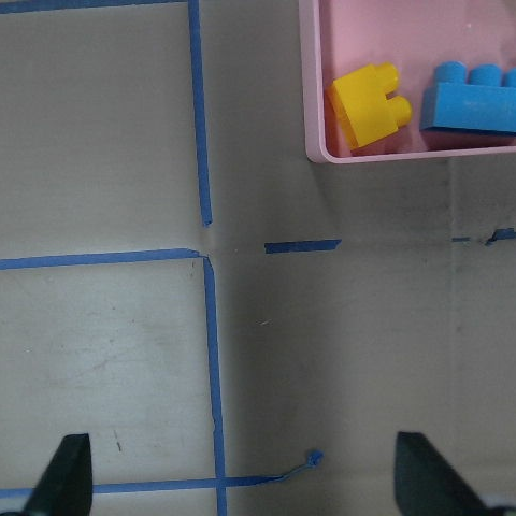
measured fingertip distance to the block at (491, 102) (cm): 41.2
